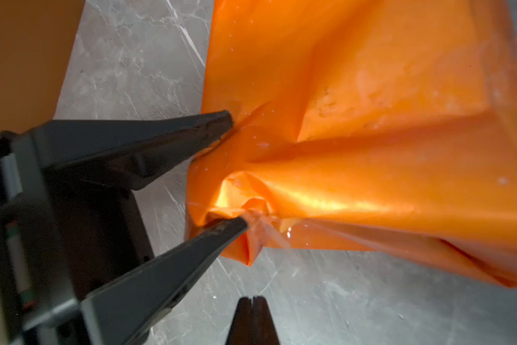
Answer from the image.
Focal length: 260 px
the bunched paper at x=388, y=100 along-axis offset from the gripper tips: 0.9 inches
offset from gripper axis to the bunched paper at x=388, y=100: right 1.8 inches, up 2.7 inches
